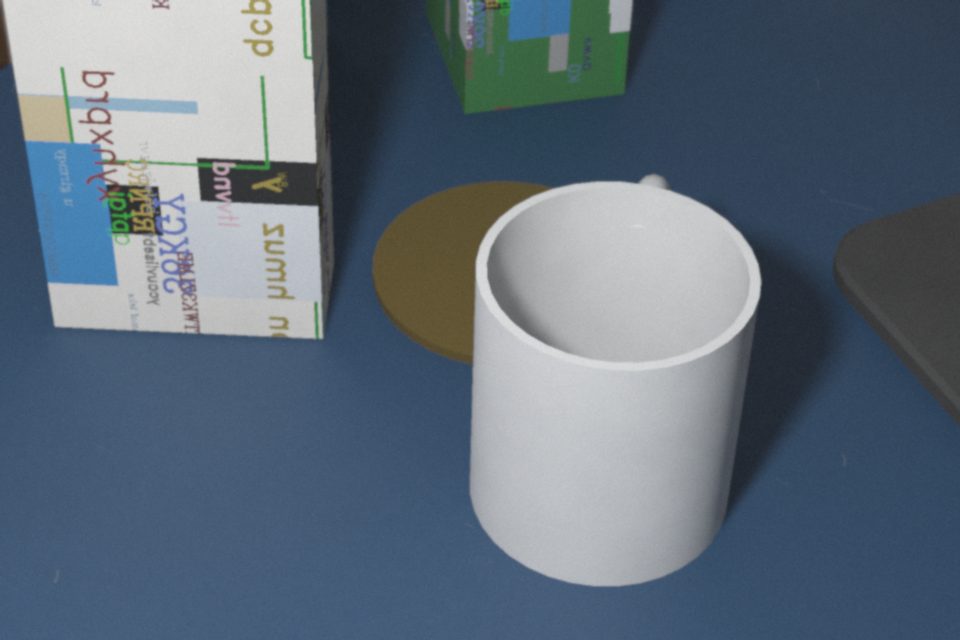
Which lies at a shorter distance from the camera: the point at (770, 298) or the mug at (603, 429)?
The mug at (603, 429) sits closer.

dist the mug at (603, 429) to the point at (794, 431)?
Straight line: 0.118 m.

If I'm looking through this camera, how far away is the point at (321, 207)?
Somewhere near 0.678 m.

